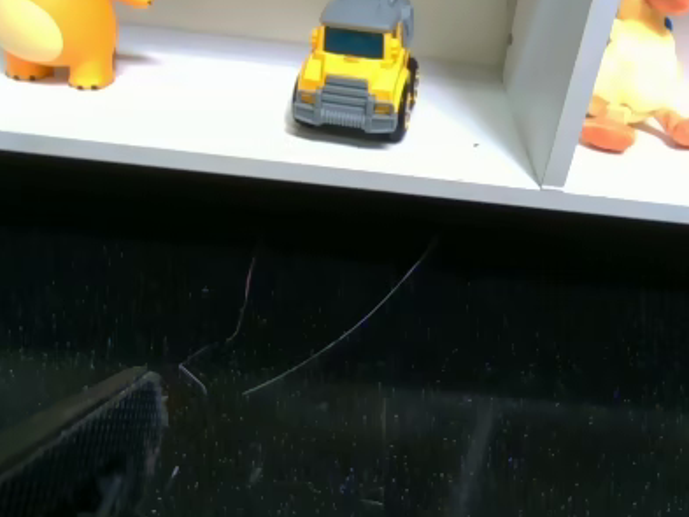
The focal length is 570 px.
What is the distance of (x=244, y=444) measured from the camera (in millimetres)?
270

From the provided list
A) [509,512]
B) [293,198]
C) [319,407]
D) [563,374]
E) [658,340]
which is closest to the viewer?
[509,512]

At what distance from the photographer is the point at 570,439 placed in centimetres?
27.8

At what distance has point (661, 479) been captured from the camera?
0.260 metres

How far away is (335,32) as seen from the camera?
29.9 centimetres

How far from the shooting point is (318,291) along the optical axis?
360 mm

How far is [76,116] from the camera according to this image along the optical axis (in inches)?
12.54

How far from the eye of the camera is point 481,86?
408 millimetres

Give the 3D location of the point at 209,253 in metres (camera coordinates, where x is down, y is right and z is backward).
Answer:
(-0.004, -0.087, -0.384)

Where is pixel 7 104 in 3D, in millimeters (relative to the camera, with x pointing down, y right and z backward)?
(-85, -183, -326)

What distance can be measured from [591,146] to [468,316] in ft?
0.428

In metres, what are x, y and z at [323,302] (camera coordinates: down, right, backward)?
(0.026, -0.012, -0.351)

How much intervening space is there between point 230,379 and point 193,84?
18.9 centimetres

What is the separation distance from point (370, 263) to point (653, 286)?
200 mm

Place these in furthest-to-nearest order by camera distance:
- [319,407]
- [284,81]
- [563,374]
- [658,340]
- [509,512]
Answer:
[284,81] → [658,340] → [563,374] → [319,407] → [509,512]

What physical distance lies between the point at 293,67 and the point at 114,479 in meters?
0.359

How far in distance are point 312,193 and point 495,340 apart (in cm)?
19.1

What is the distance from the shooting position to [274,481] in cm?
25.6

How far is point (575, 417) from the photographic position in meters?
0.288

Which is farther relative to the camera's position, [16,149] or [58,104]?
[58,104]

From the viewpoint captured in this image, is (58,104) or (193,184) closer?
(58,104)

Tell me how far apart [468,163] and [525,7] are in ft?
0.490

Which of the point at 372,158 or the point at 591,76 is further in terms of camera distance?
the point at 372,158
